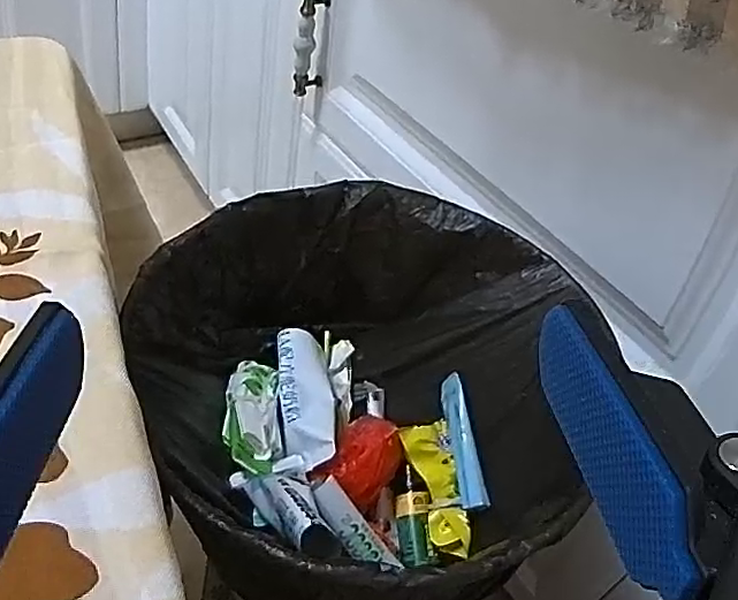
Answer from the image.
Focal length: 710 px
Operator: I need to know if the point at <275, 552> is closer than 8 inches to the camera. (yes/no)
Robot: no
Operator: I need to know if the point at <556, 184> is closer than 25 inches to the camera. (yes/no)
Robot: yes
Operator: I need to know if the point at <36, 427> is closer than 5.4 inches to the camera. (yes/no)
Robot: yes
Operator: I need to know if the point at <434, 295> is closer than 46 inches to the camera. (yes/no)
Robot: yes
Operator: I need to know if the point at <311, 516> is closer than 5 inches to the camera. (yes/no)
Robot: no
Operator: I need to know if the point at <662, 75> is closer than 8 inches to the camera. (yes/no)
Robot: no
